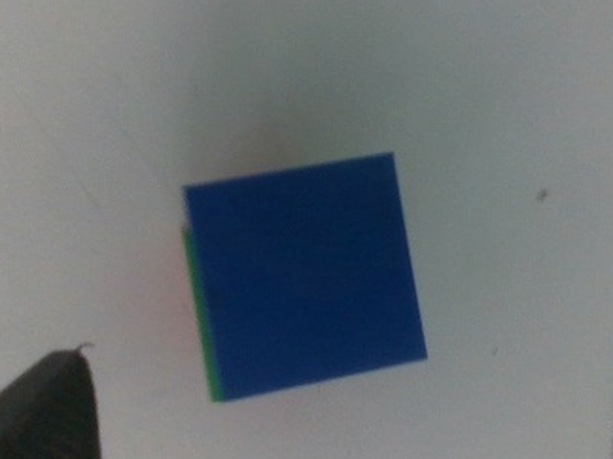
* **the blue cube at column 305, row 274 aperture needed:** 0.046 meters
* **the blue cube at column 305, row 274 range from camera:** 0.180 meters
